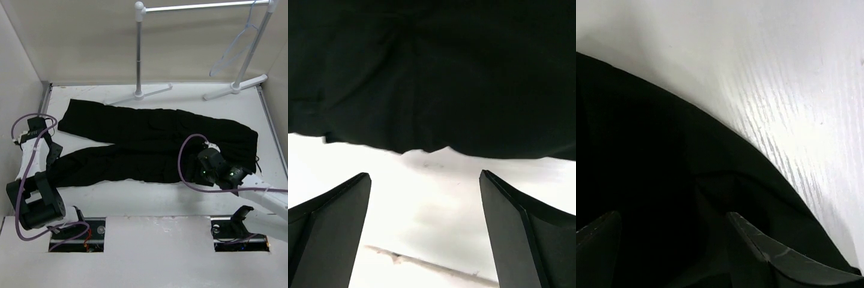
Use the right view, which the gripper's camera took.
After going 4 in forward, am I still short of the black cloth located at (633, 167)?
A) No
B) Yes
A

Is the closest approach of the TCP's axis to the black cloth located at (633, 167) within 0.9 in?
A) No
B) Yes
A

